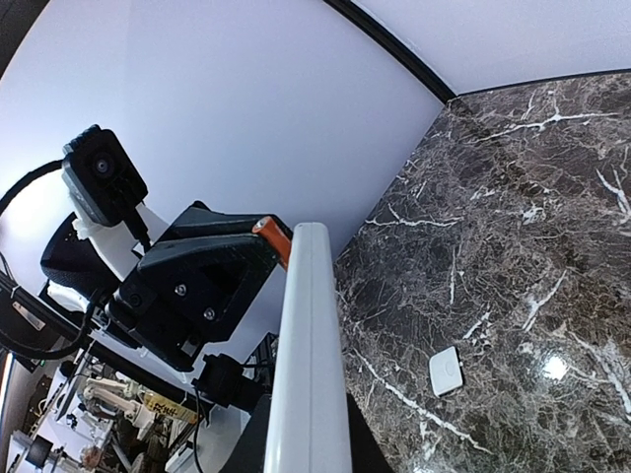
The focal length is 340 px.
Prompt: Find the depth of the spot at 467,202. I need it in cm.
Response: 44.5 centimetres

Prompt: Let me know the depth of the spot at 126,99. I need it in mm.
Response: 608 millimetres

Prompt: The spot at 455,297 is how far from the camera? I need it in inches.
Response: 14.6 inches

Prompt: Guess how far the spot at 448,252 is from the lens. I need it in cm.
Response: 42.7 centimetres

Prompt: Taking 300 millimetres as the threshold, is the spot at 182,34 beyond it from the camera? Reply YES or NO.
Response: YES

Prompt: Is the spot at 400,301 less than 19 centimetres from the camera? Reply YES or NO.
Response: NO

